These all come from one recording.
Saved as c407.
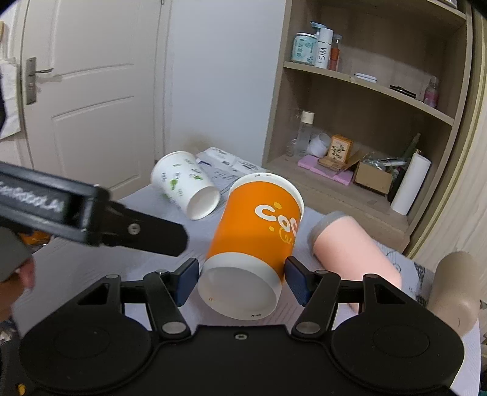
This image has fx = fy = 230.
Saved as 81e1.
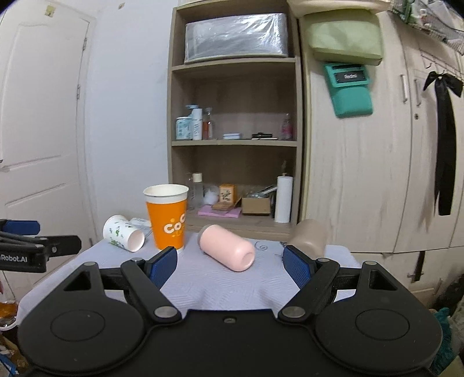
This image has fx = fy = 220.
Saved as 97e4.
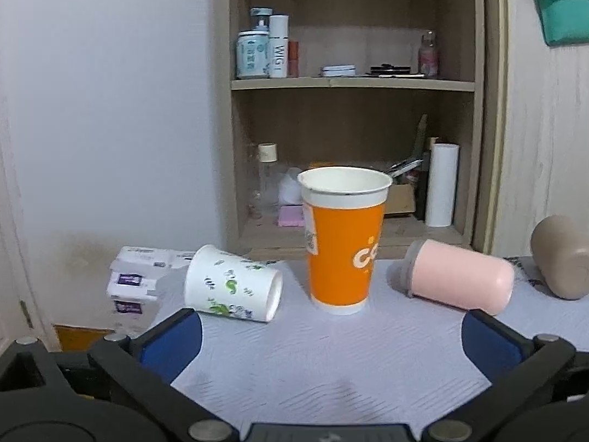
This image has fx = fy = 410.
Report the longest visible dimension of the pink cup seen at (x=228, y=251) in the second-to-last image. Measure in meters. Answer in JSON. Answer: {"answer_m": 0.119}
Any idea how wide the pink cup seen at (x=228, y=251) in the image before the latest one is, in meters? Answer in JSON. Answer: {"answer_m": 0.061}
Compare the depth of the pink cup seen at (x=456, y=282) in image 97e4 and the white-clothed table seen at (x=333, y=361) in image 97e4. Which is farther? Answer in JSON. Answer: {"answer": "pink cup"}
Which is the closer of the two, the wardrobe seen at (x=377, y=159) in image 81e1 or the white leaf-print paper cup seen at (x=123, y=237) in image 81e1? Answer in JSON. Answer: {"answer": "white leaf-print paper cup"}
